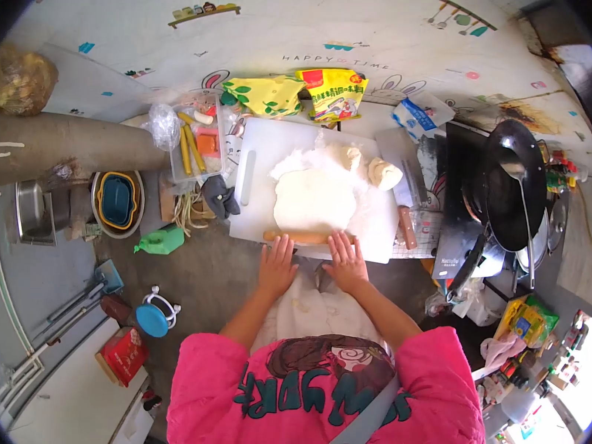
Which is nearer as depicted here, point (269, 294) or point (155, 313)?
point (269, 294)

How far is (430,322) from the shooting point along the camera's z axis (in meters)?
1.377

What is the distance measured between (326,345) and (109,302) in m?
1.954

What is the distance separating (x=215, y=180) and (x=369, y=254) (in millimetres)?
449

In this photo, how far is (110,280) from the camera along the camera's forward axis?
4.048ft

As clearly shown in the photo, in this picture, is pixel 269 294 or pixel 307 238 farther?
pixel 307 238

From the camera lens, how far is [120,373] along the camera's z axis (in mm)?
1048

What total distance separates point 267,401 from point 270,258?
1.208 ft

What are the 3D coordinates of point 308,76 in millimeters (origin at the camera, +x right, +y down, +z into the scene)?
(25, -284, 381)

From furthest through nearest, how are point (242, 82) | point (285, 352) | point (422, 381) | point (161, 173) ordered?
point (161, 173) → point (242, 82) → point (285, 352) → point (422, 381)

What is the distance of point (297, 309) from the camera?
42.9 centimetres

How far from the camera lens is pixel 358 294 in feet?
1.616

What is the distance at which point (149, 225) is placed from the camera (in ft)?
3.304

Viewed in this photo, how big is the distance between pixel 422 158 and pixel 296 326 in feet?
1.760

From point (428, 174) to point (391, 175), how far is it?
0.155 metres

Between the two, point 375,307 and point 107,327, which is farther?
point 107,327

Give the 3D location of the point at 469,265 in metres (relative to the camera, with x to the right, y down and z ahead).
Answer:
(0.325, 0.076, 0.329)

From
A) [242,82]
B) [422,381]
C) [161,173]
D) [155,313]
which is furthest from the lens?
[155,313]

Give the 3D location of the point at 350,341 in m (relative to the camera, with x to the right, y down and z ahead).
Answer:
(0.082, 0.177, 0.299)

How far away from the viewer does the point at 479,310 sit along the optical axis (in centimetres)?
99.6

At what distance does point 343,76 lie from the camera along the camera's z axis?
37.4cm

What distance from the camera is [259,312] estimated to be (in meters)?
0.454

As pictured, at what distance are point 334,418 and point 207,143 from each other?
0.604 m
